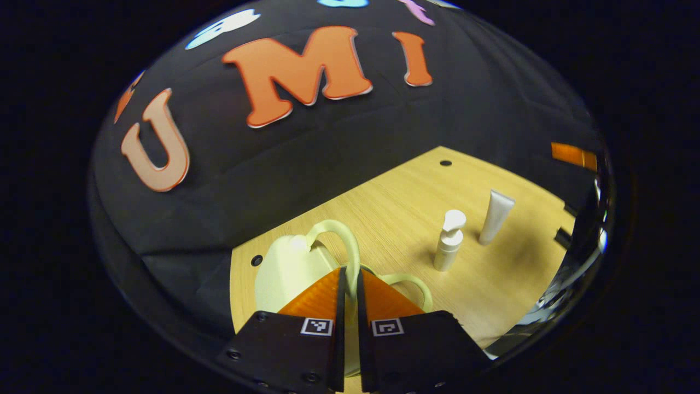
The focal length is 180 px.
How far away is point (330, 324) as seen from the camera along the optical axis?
0.060 m

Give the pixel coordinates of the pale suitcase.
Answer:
[290, 268]

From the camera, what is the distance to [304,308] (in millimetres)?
73

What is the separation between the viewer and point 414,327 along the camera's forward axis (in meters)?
0.055

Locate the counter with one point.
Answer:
(394,213)

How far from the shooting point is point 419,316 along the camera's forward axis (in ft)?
0.205

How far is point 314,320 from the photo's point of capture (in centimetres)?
6.2
